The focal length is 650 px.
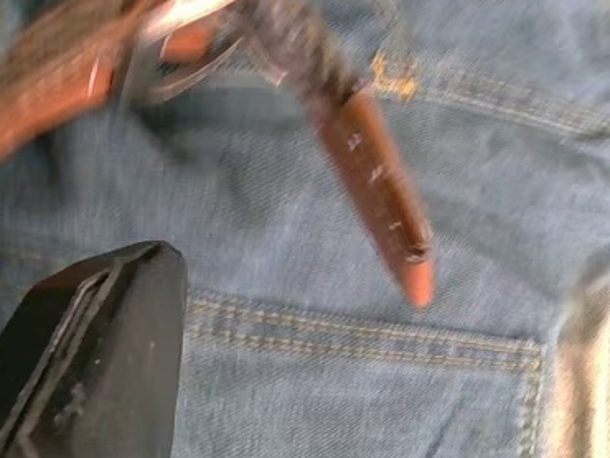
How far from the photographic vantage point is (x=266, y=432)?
0.175m

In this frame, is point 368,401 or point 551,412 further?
point 551,412

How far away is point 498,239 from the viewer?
0.233 meters

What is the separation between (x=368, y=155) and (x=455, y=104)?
0.118 metres

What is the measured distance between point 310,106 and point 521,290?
0.150 m

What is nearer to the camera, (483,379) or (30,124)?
(30,124)

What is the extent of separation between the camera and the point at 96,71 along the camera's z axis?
0.387ft

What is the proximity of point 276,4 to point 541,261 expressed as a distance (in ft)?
0.555

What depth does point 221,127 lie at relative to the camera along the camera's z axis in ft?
0.564

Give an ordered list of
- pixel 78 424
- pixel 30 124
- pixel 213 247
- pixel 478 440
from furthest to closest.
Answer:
pixel 478 440 → pixel 213 247 → pixel 30 124 → pixel 78 424

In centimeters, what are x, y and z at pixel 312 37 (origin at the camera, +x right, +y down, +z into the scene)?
(0.1, -3.6, 12.1)

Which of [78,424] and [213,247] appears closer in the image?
[78,424]

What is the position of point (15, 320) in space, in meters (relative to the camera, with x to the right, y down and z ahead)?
(-0.031, 0.010, 0.072)

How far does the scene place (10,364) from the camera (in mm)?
66

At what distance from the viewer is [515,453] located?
23.2 centimetres

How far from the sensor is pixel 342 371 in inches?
7.49

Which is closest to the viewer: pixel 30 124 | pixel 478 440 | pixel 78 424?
pixel 78 424

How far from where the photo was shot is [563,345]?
9.94 inches

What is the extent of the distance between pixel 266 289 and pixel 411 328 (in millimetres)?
57

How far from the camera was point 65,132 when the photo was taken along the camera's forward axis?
149 millimetres

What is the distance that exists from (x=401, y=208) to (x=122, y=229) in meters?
0.073

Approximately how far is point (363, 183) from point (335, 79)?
0.020 meters

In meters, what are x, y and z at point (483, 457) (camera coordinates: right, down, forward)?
(0.063, 0.081, 0.223)
